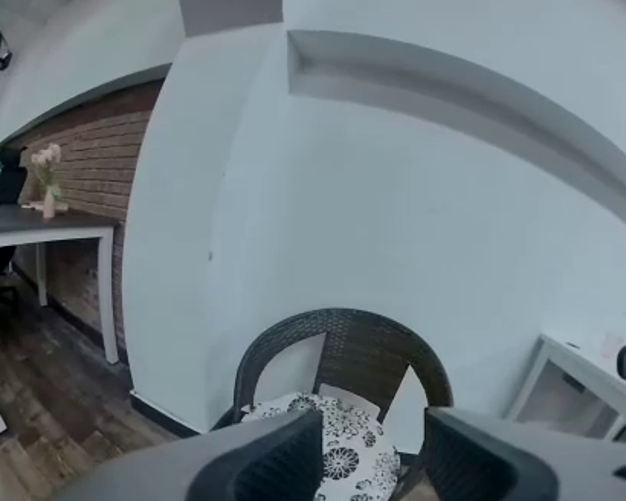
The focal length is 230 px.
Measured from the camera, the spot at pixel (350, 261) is 720 millimetres away.
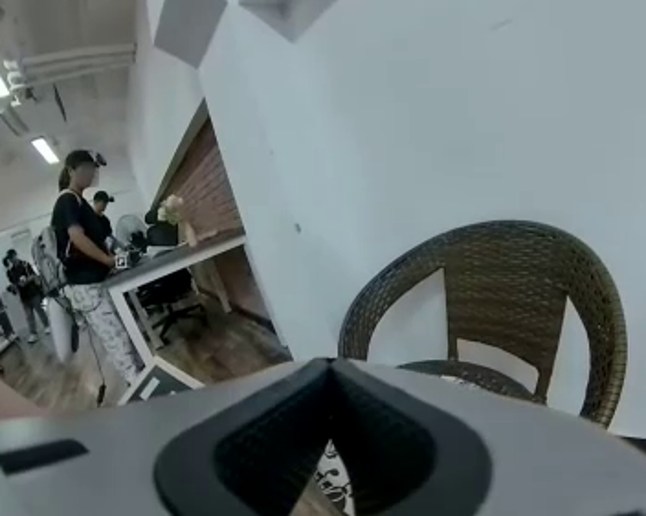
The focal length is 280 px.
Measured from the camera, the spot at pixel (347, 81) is 651 millimetres away.
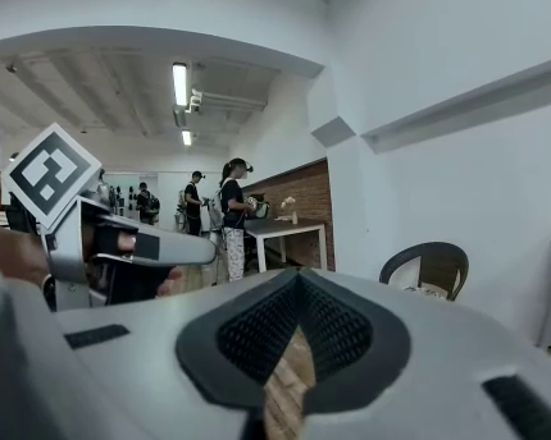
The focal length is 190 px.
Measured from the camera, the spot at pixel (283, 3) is 1022 millimetres away.
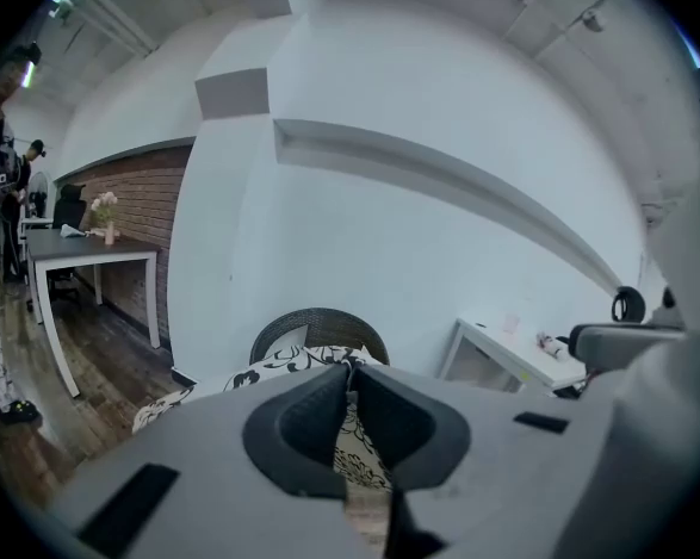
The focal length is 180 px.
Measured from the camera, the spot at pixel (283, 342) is 853 millimetres away.
